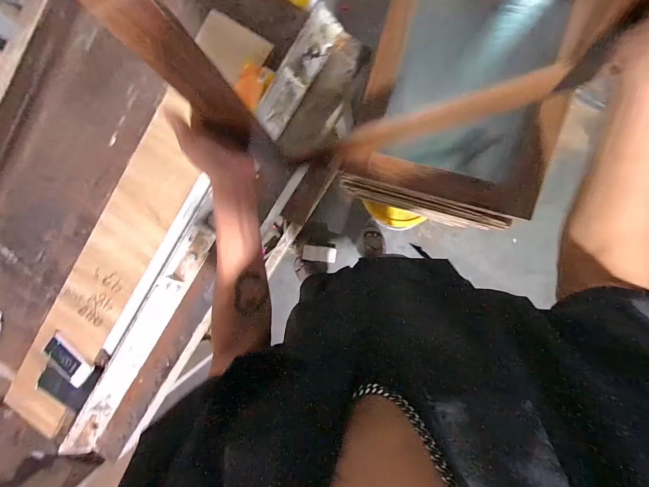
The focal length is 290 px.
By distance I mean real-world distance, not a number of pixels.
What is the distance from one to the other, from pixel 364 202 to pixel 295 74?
0.562m

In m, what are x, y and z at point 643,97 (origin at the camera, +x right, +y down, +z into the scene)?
(0.299, -0.137, 0.276)

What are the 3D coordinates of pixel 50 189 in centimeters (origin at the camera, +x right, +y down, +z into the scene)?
(-74.6, -14.6, 80.0)

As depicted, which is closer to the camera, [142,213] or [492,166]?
[492,166]

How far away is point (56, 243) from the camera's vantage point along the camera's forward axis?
2.595ft

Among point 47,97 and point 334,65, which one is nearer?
point 334,65

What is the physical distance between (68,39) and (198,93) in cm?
72.3

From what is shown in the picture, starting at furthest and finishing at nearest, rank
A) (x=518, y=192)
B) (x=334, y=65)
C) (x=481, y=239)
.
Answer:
(x=481, y=239) → (x=334, y=65) → (x=518, y=192)

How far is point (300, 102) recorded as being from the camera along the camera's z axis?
698 mm

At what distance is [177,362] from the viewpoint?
0.773 m

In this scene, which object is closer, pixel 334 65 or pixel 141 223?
pixel 334 65

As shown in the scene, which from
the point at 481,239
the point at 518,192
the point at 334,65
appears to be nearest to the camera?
the point at 518,192

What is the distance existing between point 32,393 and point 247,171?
0.931 metres

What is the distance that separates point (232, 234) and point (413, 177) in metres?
0.358

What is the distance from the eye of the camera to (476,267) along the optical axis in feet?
3.782

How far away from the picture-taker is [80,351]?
76.6 cm

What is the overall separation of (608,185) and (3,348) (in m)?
1.330

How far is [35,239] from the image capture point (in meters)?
0.813

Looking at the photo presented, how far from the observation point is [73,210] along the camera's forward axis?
2.646ft

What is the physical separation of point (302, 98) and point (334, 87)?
0.257 ft

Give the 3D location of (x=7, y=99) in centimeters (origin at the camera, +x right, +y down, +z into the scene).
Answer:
(-79.3, -36.0, 73.6)

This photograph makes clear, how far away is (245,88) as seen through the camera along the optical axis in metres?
0.658

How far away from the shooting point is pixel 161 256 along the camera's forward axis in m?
0.744
